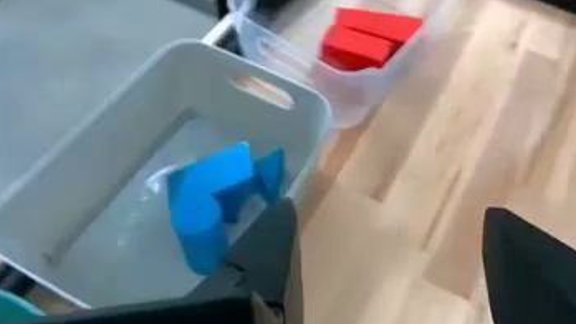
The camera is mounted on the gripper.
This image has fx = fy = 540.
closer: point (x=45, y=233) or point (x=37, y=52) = point (x=45, y=233)
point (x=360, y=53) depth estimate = 47.5cm
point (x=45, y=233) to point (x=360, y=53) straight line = 27.8cm
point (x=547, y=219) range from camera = 40.8cm
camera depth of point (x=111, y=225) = 41.5cm
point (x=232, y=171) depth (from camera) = 37.9cm
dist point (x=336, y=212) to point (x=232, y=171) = 9.1cm
